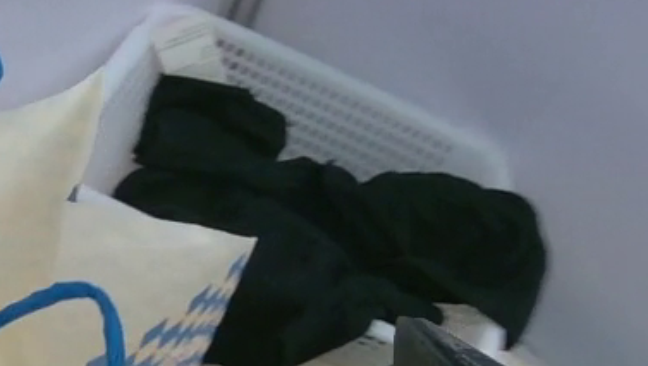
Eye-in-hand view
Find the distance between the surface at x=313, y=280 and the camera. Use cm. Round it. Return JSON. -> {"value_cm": 51}
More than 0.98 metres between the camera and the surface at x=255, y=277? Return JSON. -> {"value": false}
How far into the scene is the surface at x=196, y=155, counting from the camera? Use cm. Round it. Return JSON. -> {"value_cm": 63}
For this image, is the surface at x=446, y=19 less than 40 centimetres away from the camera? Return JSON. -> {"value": false}
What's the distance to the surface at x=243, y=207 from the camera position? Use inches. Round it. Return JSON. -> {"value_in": 24}
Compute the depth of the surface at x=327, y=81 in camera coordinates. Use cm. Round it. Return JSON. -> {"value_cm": 69}
